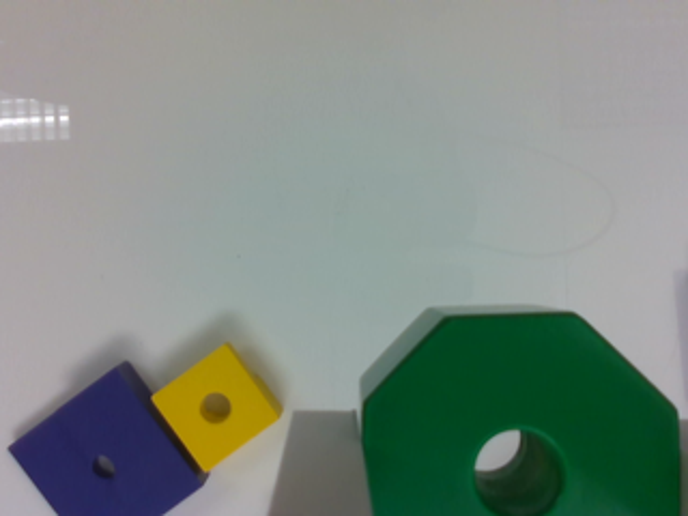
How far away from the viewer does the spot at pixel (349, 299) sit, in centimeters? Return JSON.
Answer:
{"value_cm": 36.9}
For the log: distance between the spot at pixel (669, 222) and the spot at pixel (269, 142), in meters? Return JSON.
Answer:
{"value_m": 0.225}
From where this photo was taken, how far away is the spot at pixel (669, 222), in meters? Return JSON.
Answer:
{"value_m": 0.366}
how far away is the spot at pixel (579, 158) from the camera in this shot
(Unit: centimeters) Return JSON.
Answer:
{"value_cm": 36.5}
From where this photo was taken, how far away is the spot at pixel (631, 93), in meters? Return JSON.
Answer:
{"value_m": 0.364}
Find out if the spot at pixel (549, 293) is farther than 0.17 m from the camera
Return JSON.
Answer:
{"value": true}
